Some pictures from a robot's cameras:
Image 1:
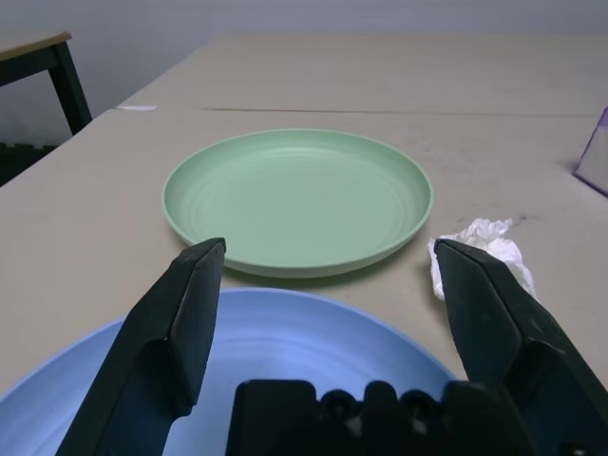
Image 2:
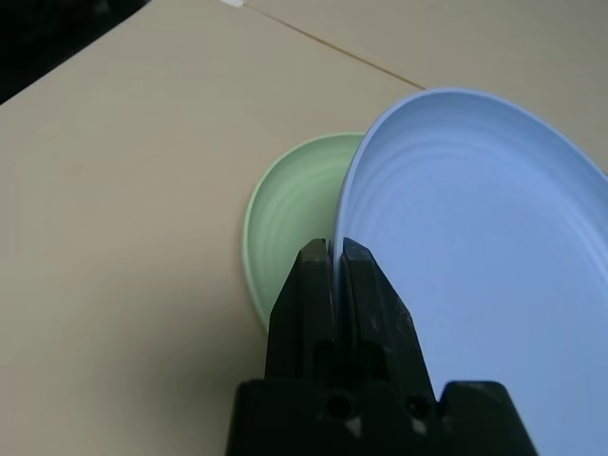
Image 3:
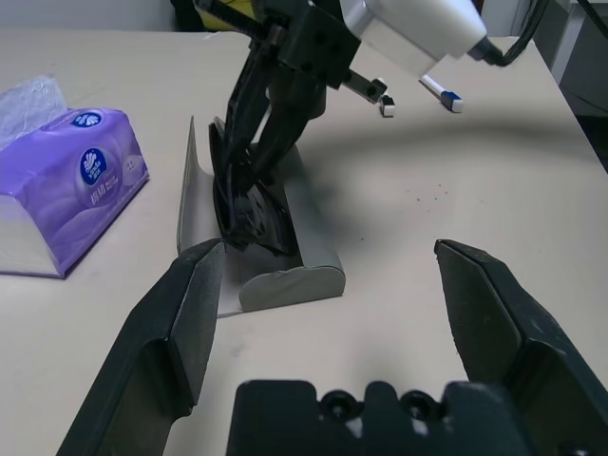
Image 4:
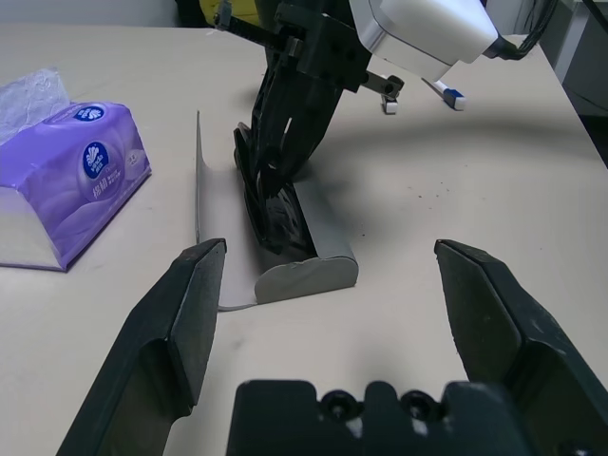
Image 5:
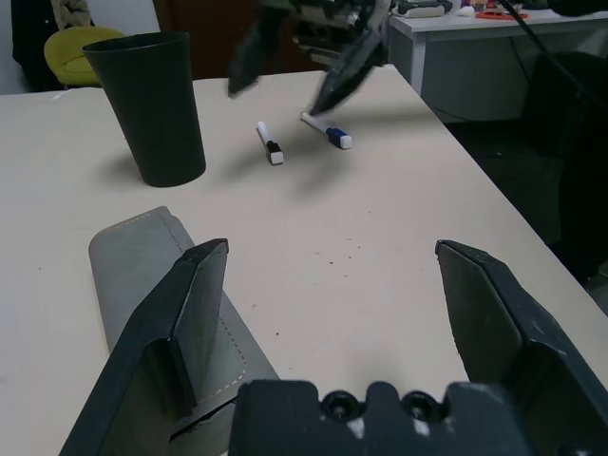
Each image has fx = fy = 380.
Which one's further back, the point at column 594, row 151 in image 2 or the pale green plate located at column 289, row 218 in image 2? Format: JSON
{"value": "point at column 594, row 151 in image 2"}
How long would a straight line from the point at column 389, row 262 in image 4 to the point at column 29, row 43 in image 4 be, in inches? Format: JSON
{"value_in": 35.4}
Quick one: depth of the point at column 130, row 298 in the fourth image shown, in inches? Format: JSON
{"value_in": 8.5}
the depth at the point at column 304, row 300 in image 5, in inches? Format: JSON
{"value_in": 8.4}
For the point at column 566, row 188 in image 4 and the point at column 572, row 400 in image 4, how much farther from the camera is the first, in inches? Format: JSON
{"value_in": 8.2}
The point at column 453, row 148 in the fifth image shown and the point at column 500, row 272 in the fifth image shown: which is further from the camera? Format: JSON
{"value": "point at column 453, row 148 in the fifth image shown"}
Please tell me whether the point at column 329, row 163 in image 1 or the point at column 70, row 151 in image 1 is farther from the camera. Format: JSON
{"value": "point at column 70, row 151 in image 1"}
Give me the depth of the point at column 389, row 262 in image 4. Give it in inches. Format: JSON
{"value_in": 8.9}
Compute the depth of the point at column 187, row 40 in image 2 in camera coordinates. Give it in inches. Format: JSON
{"value_in": 13.5}
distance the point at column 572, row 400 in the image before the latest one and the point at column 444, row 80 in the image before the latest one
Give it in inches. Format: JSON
{"value_in": 18.7}
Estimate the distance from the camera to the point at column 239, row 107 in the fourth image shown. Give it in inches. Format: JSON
{"value_in": 17.1}
